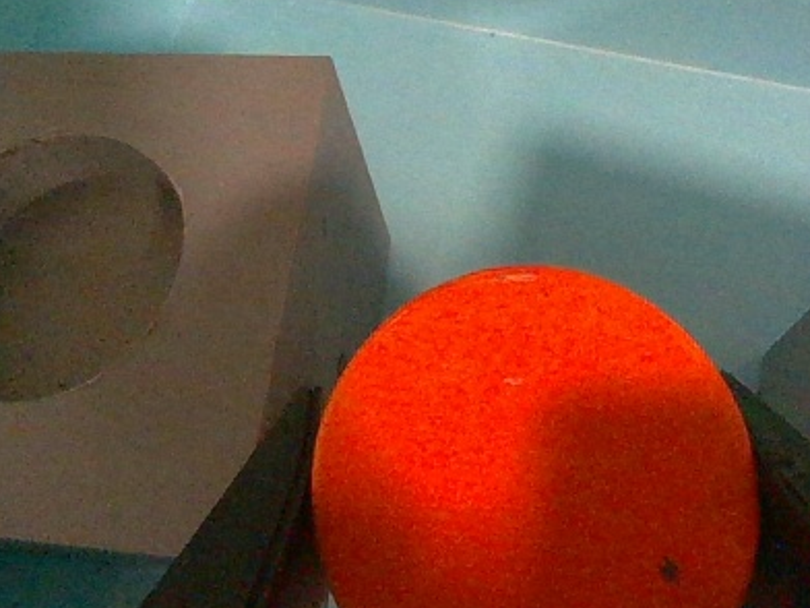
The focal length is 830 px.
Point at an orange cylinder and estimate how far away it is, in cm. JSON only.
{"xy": [534, 478], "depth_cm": 8.1}
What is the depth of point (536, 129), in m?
0.248
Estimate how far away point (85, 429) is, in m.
0.128
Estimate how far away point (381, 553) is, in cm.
7.9
